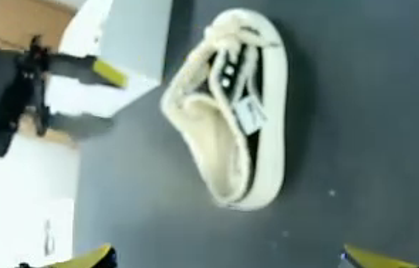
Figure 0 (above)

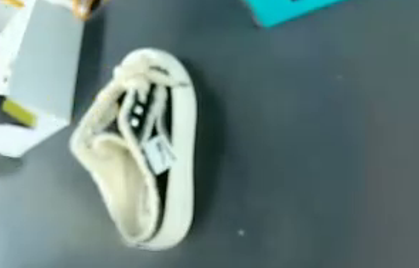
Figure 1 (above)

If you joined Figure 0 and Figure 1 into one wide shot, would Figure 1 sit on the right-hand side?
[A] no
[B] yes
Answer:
B
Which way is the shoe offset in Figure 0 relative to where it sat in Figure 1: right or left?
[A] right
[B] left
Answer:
A
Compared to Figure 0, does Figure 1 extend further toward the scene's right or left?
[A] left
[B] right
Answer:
B
